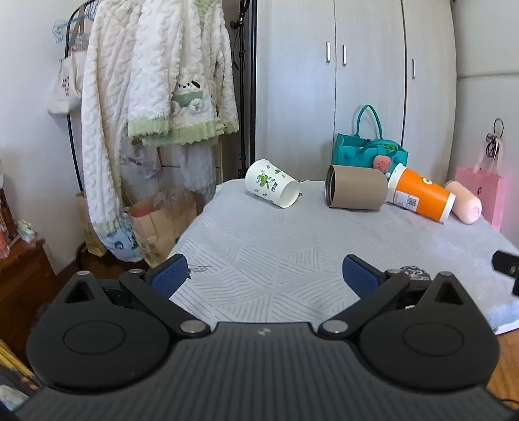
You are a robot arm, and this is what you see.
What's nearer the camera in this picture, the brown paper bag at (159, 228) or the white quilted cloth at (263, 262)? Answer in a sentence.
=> It looks like the white quilted cloth is nearer.
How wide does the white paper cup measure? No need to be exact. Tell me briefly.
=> About 6cm, judging by the image.
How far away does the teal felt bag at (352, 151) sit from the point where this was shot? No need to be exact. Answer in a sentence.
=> The teal felt bag at (352, 151) sits about 84cm away.
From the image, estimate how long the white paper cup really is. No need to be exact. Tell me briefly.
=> 10cm or so.
